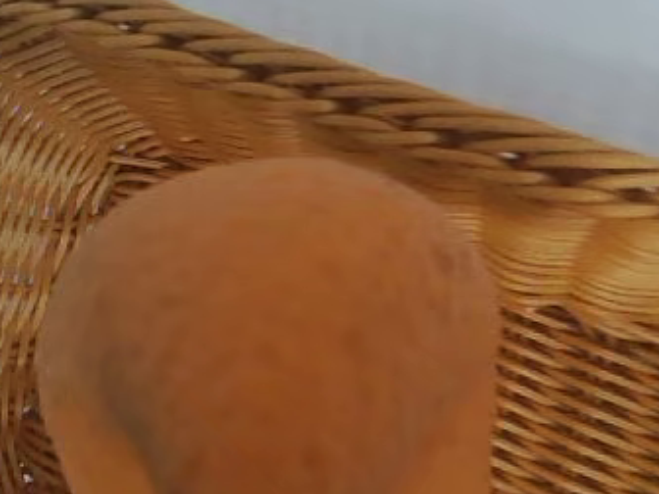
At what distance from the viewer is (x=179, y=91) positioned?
255 mm

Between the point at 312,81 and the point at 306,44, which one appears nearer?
the point at 312,81

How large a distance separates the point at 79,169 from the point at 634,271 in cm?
16.6

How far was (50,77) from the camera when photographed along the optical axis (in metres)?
0.274

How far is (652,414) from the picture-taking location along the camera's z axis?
0.905 feet

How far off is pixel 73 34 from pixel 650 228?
142 mm

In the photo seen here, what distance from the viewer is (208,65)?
23.6 centimetres

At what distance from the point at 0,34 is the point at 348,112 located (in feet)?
0.317

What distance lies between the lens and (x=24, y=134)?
0.287 metres

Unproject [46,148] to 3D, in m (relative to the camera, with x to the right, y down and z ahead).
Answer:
(-0.084, -0.030, 0.296)

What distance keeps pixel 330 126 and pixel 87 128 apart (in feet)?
0.336

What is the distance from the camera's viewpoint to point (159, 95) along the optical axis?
0.265 metres

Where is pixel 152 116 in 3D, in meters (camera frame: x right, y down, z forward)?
(-0.051, -0.038, 0.290)

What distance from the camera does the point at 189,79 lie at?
0.789ft

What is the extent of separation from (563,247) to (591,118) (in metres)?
0.066

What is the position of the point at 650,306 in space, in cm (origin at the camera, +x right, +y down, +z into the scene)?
(8.0, 1.5, 25.9)

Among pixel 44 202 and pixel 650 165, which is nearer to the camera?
pixel 650 165

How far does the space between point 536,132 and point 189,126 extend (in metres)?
0.107

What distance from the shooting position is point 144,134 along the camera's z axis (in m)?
0.308

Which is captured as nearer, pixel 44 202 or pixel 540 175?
pixel 540 175

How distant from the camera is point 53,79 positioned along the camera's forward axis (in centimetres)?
27.5
